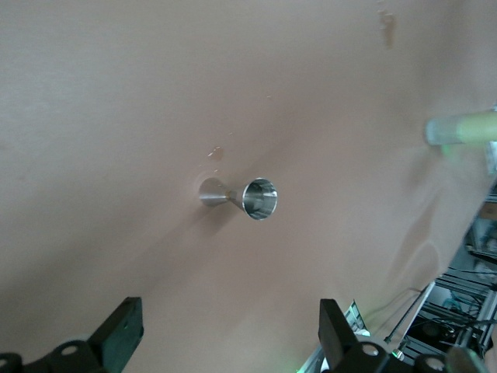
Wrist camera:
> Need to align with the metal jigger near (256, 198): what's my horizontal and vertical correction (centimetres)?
Right by 1.7 cm; up by 3.2 cm
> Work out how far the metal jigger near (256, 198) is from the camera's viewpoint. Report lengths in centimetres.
37.7 cm
